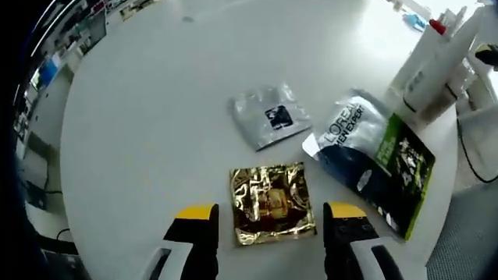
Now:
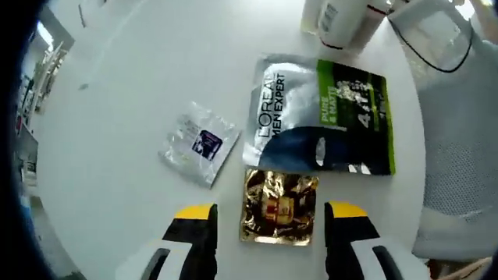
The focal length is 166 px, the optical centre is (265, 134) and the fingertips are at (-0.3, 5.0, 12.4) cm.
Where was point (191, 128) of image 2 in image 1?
[274, 99]
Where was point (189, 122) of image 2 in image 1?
[274, 94]
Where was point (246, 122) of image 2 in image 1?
[320, 121]
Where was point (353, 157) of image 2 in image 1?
[385, 202]
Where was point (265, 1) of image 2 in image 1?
[372, 51]
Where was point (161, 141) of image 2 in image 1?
[239, 92]
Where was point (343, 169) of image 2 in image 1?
[373, 206]
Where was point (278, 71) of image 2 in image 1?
[361, 104]
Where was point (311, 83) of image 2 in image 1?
[380, 125]
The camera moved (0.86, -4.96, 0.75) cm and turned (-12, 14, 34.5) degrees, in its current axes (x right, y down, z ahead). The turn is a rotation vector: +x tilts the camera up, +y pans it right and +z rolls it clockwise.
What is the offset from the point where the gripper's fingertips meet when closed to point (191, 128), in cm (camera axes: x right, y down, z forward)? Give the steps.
In image 1: (274, 99)
Lens distortion: small
With the camera's turn undone = (274, 99) rotated by (12, -14, -34.5) degrees = (200, 74)
Shift in y = 74 − 128 = -54 px
Pixels from centre = 74 − 134 = -60 px
Depth = (focal length × move down − pixels from centre × move ahead) ÷ shift = (166 × (-4.96) − (-60) × 0.75) ÷ (-54) = (-823.36 − (-45)) ÷ (-54) = -778.36 ÷ (-54) = 14.4 cm
Right of the camera ≈ -6.9 cm
Down from the camera ≈ -0.6 cm
Offset = (right, down, depth) − fingertips = (-6.9, -0.6, 14.4) − (-0.3, 5.0, 12.4) = (-6.6, -5.6, 2.0) cm
Is that point where the fingertips would close? no
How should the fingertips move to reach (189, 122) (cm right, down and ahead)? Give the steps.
In image 1: (274, 94)
Lens distortion: small
With the camera's turn undone = (274, 94) rotated by (12, -14, -34.5) degrees = (196, 69)
Shift in y = 69 − 122 = -53 px
Pixels from centre = 69 − 134 = -65 px
Depth = (focal length × move down − pixels from centre × move ahead) ÷ shift = (166 × (-4.96) − (-65) × 0.75) ÷ (-53) = (-823.36 − (-48.75)) ÷ (-53) = -774.61 ÷ (-53) = 14.6 cm
Right of the camera ≈ -7.3 cm
Down from the camera ≈ -1.1 cm
Offset = (right, down, depth) − fingertips = (-7.3, -1.1, 14.6) − (-0.3, 5.0, 12.4) = (-7.0, -6.1, 2.2) cm
Is that point where the fingertips would close? no
